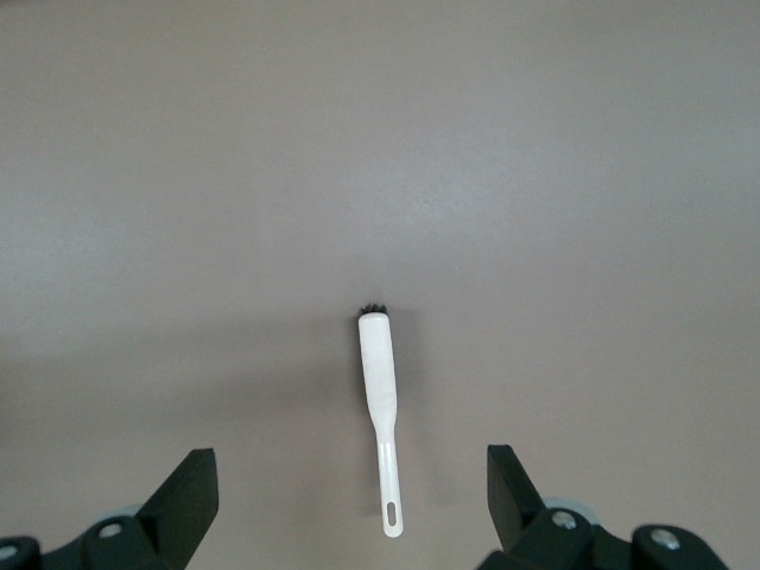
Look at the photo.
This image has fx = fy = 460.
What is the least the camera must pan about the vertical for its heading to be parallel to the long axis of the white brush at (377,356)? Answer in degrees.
4

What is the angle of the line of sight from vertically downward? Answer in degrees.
5

